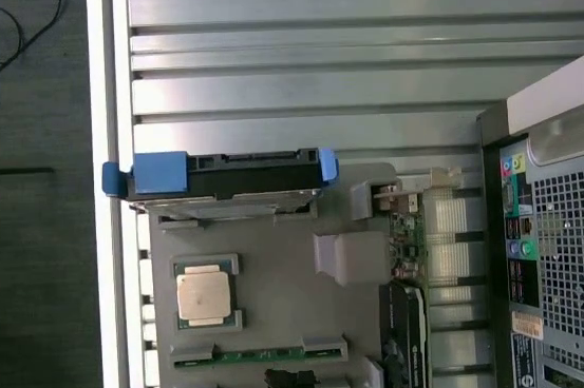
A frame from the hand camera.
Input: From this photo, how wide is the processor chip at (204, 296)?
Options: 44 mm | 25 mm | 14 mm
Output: 44 mm
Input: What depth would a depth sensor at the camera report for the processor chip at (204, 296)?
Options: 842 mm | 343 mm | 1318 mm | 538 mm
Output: 343 mm
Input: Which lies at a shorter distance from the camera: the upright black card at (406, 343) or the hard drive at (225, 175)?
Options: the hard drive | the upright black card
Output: the hard drive
